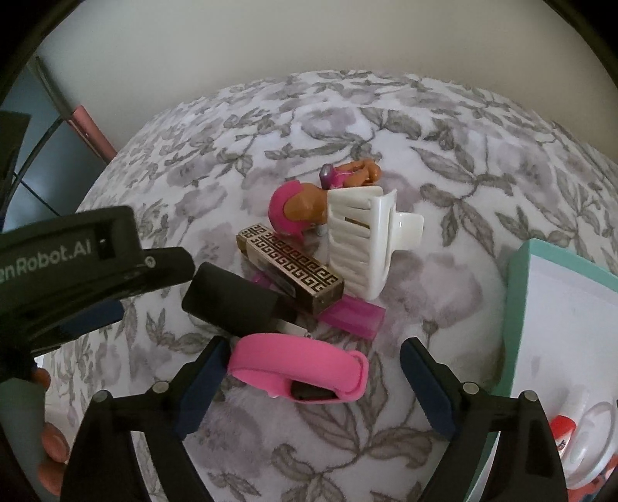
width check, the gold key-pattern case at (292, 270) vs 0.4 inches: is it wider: yes
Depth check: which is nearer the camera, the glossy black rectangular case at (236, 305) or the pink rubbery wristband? the pink rubbery wristband
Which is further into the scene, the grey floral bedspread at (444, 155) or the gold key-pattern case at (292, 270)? the grey floral bedspread
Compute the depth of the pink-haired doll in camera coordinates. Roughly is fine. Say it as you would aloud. five inches
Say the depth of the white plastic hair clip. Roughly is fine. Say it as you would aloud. four inches
